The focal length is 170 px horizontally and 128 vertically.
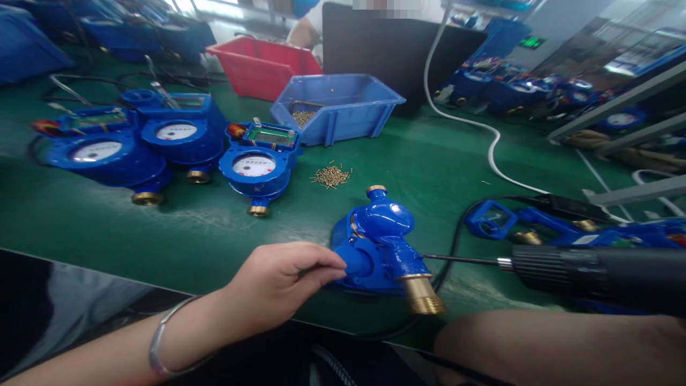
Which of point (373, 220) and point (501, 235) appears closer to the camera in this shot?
point (373, 220)

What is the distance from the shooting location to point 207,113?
0.915 feet

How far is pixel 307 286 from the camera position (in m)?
0.133

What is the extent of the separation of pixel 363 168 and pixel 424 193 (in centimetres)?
15.0

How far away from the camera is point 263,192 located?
266mm

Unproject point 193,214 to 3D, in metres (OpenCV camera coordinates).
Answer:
(-0.234, 0.047, 0.281)

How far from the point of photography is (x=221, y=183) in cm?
31.6

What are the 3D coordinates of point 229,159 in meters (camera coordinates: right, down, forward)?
(-0.141, -0.059, 0.226)

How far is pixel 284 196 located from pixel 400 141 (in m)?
0.385

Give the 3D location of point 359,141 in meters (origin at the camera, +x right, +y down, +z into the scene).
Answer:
(0.065, -0.184, 0.455)

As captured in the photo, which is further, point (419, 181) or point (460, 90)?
point (460, 90)

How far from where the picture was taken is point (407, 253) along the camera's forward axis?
0.179 meters

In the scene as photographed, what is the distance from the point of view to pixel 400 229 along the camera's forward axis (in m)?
0.213

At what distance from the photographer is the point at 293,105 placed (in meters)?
0.408

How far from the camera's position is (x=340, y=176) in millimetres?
360

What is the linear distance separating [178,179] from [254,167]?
0.554 ft

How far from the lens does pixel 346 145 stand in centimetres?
43.7

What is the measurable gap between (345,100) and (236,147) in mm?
364

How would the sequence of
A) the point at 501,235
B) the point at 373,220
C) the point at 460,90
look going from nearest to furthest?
the point at 373,220, the point at 501,235, the point at 460,90

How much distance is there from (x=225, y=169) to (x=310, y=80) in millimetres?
339

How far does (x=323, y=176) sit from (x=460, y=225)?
29.7cm

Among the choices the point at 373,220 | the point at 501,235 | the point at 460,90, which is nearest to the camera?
the point at 373,220
